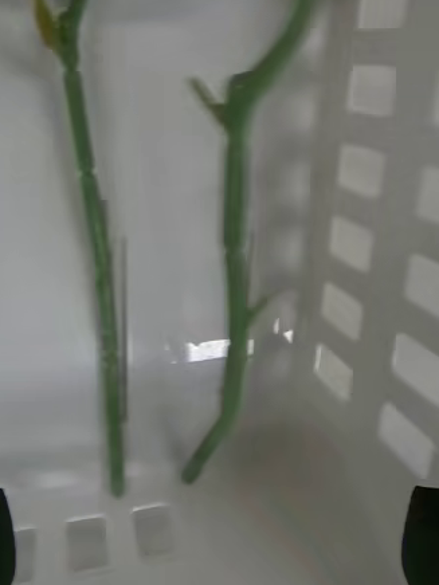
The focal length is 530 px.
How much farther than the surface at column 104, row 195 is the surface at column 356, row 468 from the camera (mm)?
27 mm
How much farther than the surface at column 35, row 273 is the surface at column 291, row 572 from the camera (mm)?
27 mm
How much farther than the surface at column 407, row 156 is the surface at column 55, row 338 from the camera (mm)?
30 mm
